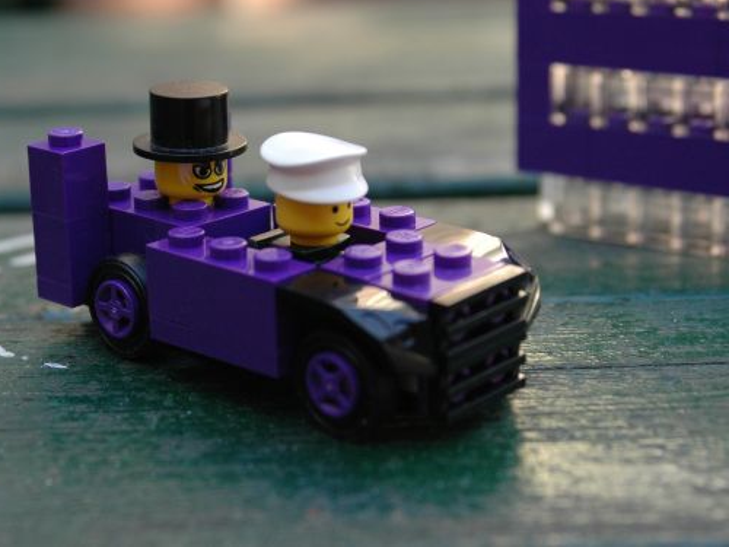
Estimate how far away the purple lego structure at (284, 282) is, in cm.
27.3
